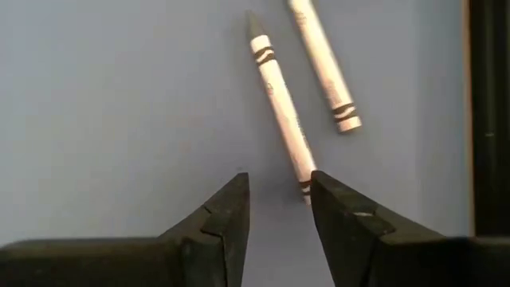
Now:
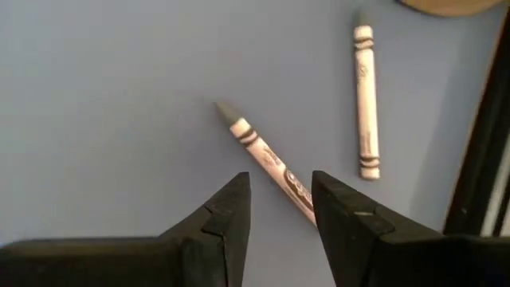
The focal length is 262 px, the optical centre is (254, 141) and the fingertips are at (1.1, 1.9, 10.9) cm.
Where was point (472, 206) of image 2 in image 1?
[496, 126]
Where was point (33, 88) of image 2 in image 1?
out of view
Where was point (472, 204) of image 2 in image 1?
[497, 125]
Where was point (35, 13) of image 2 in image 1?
out of view
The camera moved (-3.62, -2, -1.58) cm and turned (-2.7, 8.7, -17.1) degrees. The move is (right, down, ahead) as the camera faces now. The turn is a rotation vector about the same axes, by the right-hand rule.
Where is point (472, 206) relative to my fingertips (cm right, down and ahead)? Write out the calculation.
Same point in image 1: (496, 126)
Lens distortion: small
Corrected for the turn = (496, 126) rotated by (2.7, -8.7, 17.1) degrees = (427, 174)
Parallax in x = 427 − 472 = -45 px
Pixels from centre = 427 − 254 = 173 px
Depth = (focal length × move right − pixels from centre × move ahead) / parallax = (262 × (-3.62) − 173 × (-1.58)) / (-45) = (-948.44 − (-273.34)) / (-45) = -675.1 / (-45) = 15.0 cm
Right of the camera ≈ 12.7 cm
Down from the camera ≈ 3.7 cm
From the fingertips = (right, down, depth) − fingertips = (12.7, 3.7, 15.0) − (1.1, 1.9, 10.9) = (11.6, 1.8, 4.1) cm
Is that point where the fingertips would close? no
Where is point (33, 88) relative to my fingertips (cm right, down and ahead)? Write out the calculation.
Same point in image 1: out of view, so can't triangulate
Depth ≈ 10.7 cm
Right of the camera ≈ -9.2 cm
Down from the camera ≈ -2.2 cm
From the fingertips = (right, down, depth) − fingertips = (-9.2, -2.2, 10.7) − (1.1, 1.9, 10.9) = (-10.3, -4.1, -0.2) cm
Is that point where the fingertips would close? no
